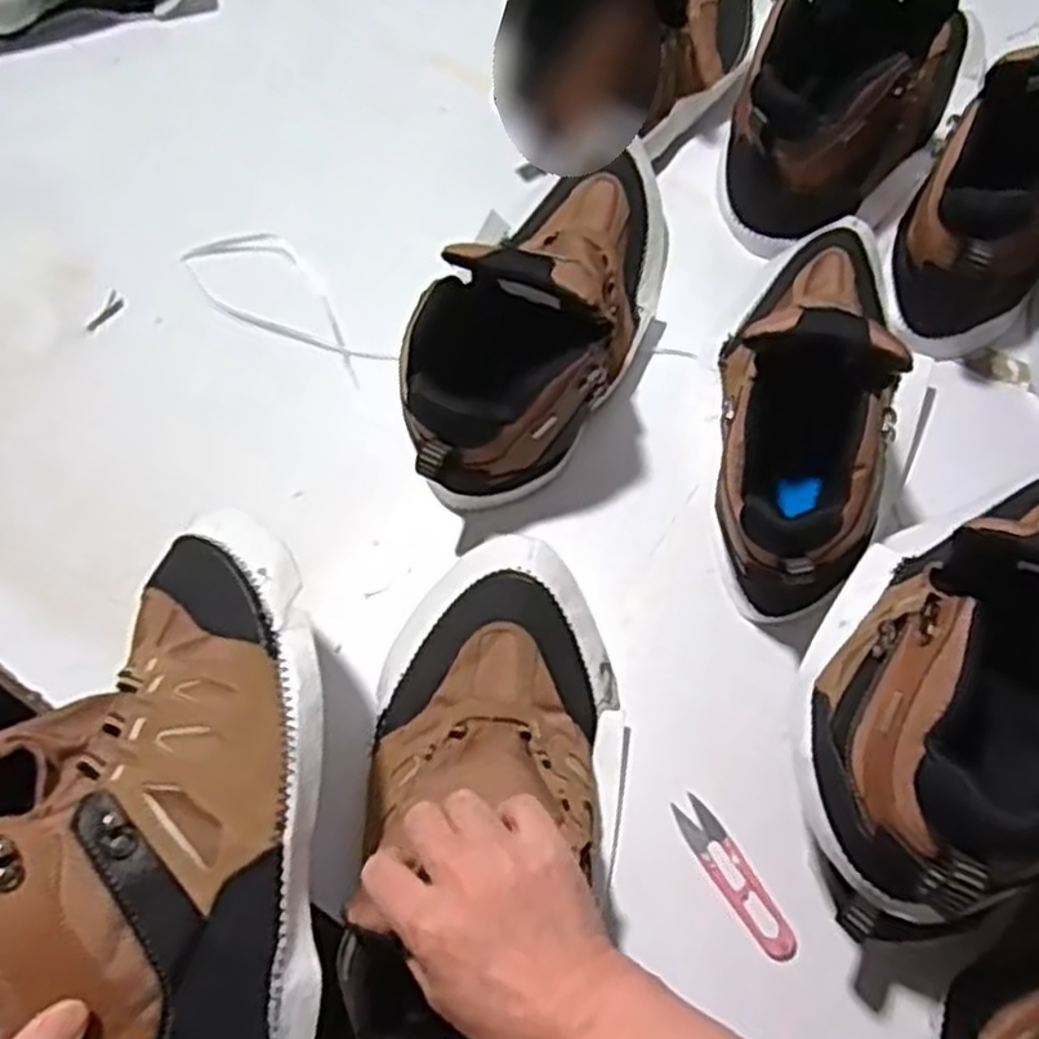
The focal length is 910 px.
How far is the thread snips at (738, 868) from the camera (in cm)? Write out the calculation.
Edge pixels: (687, 795), (793, 959)
Actual size ≈ 11.6 cm
Size in the image = √((793 - 687)² + (959 - 795)²) = 195 px
Distance from the camera = focal length × actual size / size in the image = 910 × 11.6 / 195 = 54.1 cm
